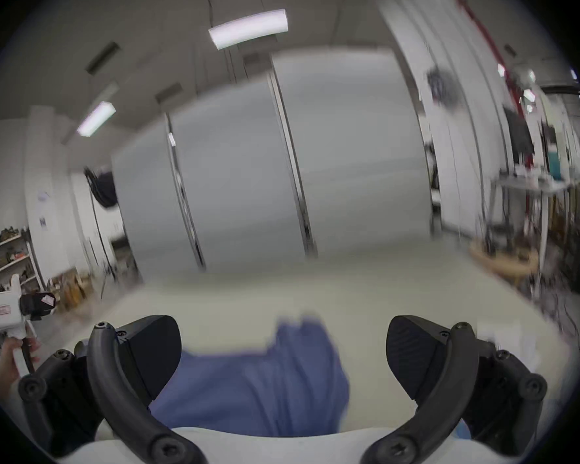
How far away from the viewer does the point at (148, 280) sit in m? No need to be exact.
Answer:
1.75
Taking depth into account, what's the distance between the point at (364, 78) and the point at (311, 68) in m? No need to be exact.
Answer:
0.46
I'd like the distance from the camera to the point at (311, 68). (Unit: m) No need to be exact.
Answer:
1.16
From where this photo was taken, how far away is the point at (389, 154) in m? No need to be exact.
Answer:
1.33
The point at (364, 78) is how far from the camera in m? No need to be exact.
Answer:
1.16
